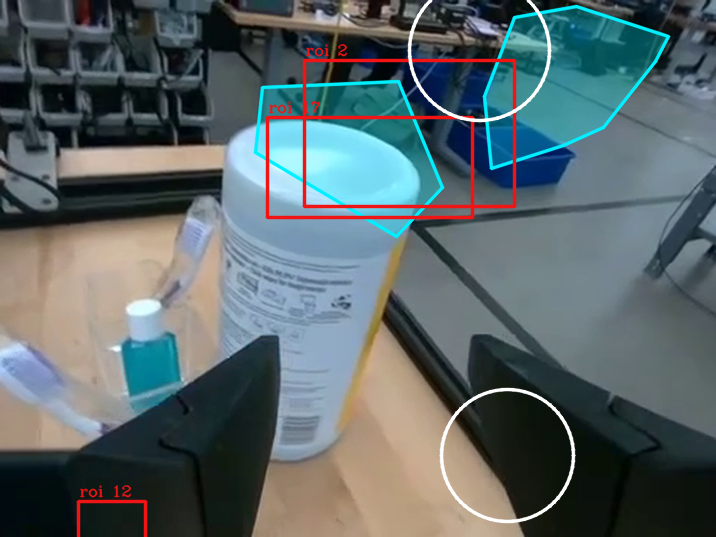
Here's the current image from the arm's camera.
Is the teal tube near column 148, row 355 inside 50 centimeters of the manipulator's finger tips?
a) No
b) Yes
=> b)
